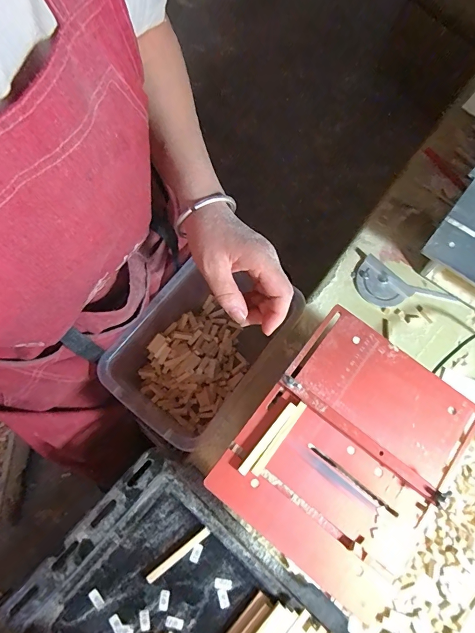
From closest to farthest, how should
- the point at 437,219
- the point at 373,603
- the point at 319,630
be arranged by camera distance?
1. the point at 373,603
2. the point at 319,630
3. the point at 437,219

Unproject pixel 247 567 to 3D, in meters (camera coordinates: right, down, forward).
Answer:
(0.012, 0.302, 0.443)

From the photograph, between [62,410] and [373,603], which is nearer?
[373,603]

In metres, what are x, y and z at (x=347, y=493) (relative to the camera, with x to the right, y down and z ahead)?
(0.108, 0.175, 0.364)

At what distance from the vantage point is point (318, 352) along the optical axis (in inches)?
15.74

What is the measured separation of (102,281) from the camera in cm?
36.1

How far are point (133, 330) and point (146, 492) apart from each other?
207 millimetres

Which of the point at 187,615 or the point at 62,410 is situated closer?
the point at 187,615

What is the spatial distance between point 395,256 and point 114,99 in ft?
1.53

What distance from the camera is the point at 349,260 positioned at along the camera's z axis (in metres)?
0.57

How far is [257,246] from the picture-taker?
0.35 m

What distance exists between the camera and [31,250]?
26.0 cm

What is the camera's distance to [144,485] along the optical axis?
0.45 metres

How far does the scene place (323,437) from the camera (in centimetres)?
37.7

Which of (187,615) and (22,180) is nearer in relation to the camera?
(22,180)

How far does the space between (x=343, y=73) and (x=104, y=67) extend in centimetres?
39.2

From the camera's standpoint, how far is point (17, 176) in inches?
8.64

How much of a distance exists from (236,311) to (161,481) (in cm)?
25.4

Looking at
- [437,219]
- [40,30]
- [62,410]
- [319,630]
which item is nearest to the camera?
[40,30]

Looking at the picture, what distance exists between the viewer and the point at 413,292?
21.90 inches

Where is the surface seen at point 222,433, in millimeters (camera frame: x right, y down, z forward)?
(-20, 156, 489)

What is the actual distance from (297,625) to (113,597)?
0.21 m

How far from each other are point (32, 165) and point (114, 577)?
1.477 ft
